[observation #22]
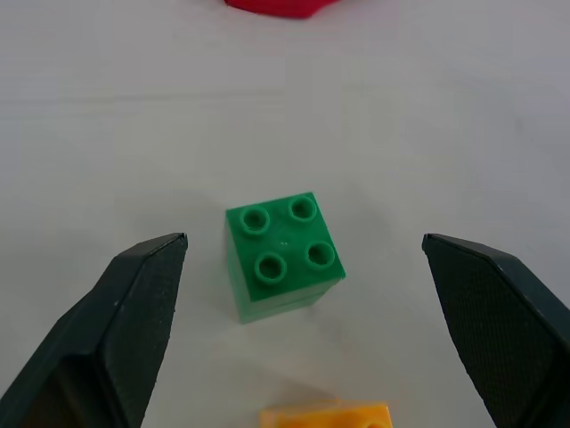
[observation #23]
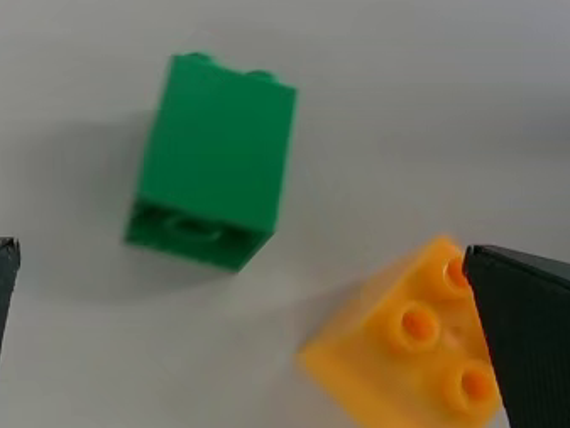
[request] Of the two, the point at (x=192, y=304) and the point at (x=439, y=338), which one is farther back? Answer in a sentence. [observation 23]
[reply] For the point at (x=192, y=304) versus the point at (x=439, y=338), the deeper object is the point at (x=192, y=304).
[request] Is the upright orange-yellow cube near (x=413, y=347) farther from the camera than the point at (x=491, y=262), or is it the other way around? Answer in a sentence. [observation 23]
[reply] Of the upright orange-yellow cube near (x=413, y=347) and the point at (x=491, y=262), the one sitting further away is the upright orange-yellow cube near (x=413, y=347).
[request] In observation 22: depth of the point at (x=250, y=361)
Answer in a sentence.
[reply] Looking through the camera, the point at (x=250, y=361) is about 121 mm away.
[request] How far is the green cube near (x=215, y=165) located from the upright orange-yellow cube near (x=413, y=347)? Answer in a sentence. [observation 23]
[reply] Measured point to point, the green cube near (x=215, y=165) and the upright orange-yellow cube near (x=413, y=347) are 56 mm apart.
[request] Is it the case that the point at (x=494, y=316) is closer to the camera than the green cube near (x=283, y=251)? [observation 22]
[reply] yes
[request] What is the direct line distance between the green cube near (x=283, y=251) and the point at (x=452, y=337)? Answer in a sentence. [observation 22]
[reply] The straight-line distance between the green cube near (x=283, y=251) and the point at (x=452, y=337) is 52 mm.
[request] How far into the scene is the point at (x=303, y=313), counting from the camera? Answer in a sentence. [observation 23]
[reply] From the lens, the point at (x=303, y=313) is about 167 mm away.
